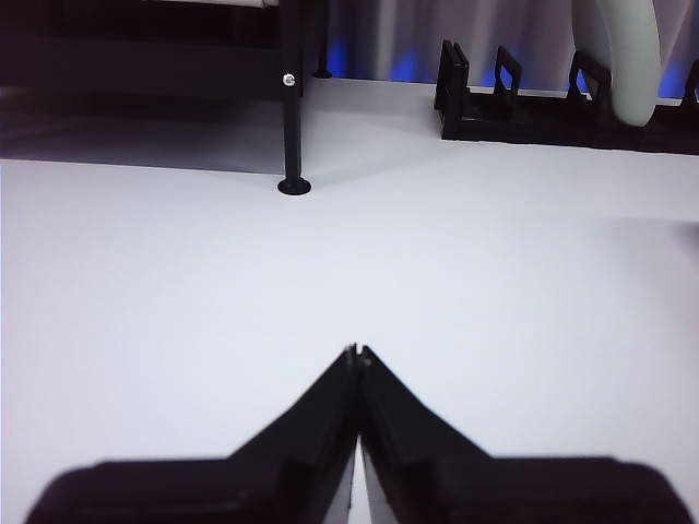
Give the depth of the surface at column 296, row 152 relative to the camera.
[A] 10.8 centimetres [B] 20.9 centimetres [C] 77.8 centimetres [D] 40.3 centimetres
[D] 40.3 centimetres
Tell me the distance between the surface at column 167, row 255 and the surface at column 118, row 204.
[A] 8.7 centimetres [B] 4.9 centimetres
[A] 8.7 centimetres
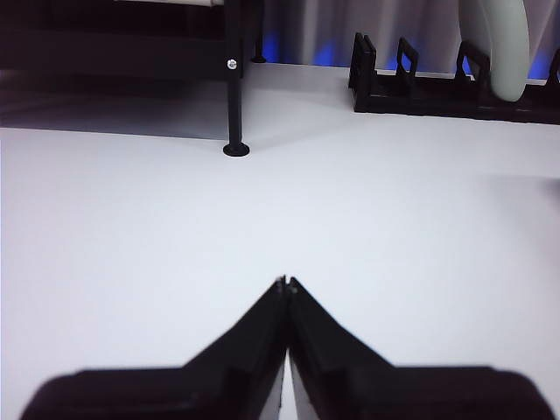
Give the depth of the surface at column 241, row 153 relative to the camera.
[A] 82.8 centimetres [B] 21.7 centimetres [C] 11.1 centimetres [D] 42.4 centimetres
[D] 42.4 centimetres
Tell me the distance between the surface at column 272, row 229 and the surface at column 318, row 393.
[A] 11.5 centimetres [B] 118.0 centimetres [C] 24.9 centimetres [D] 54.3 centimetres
[C] 24.9 centimetres
